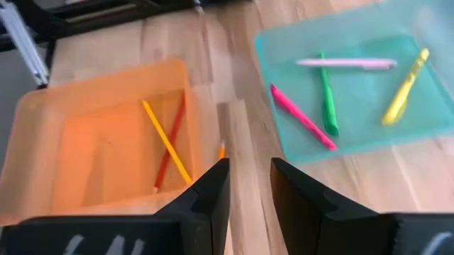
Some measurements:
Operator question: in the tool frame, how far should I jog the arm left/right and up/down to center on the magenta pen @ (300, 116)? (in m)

right by 0.087 metres, down by 0.045 metres

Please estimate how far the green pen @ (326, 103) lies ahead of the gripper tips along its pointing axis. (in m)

0.224 metres

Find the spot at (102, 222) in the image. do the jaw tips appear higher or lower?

higher

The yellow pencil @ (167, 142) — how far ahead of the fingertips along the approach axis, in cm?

21.7 centimetres

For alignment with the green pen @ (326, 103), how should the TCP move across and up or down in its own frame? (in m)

right by 0.125 metres, down by 0.026 metres

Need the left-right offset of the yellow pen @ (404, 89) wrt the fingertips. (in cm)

right by 22.9 centimetres

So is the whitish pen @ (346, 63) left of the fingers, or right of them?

right

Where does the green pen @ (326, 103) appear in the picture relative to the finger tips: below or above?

above

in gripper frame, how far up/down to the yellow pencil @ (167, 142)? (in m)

down by 0.084 metres

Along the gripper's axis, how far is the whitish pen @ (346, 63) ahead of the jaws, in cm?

26.5 centimetres

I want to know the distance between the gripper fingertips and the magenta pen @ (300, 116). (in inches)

9.4 inches

